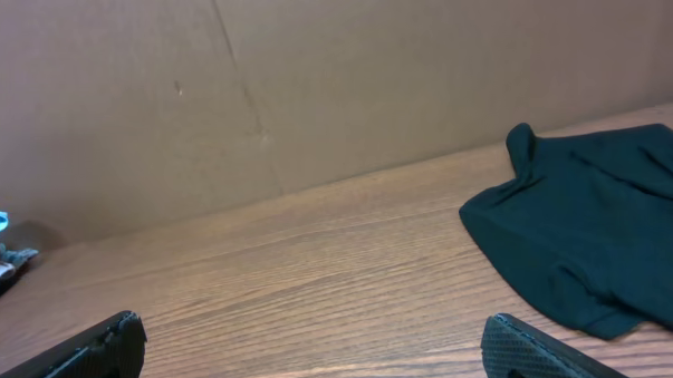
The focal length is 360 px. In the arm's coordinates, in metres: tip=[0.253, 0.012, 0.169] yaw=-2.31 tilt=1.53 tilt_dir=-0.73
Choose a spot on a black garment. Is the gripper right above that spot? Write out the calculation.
Black garment: pixel (569, 228)
Going straight down, the gripper lands: below the image
Offset right in the image ~ 0.210 m
Offset up in the image ~ 0.235 m
Image right, in the arm's axes = (cos(yaw), sin(yaw)) = (cos(-2.31), sin(-2.31)) = (-0.674, -0.739)
Image up, in the arm's axes = (-sin(yaw), cos(yaw)) = (0.739, -0.674)
Move = offset right * image right + offset up * image up = 0.210 * (-0.674, -0.739) + 0.235 * (0.739, -0.674) = (0.032, -0.314) m
Target = tip + move = (0.253, 0.012) + (0.032, -0.314) = (0.285, -0.302) m
Length of the move = sqrt(0.032**2 + (-0.314)**2) = 0.316 m
Lined up (within 0.02 m)? 0.316 >= 0.02, so no
